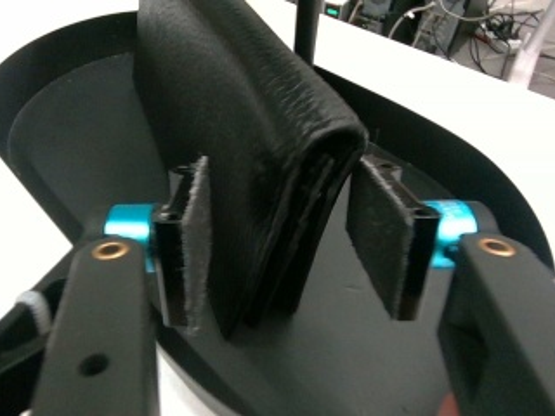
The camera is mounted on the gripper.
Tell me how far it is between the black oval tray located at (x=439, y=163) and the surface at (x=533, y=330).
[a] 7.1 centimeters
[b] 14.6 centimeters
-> b
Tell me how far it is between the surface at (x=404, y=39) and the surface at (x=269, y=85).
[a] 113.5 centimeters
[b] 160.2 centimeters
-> b
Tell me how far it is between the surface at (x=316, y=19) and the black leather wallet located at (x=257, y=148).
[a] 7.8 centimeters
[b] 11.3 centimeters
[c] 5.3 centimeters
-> b
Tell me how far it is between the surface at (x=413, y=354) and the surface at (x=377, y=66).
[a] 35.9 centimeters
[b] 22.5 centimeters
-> b
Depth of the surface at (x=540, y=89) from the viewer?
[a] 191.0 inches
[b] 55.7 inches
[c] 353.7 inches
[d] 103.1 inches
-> b
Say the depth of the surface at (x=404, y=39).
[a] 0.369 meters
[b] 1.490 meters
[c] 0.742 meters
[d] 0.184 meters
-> b
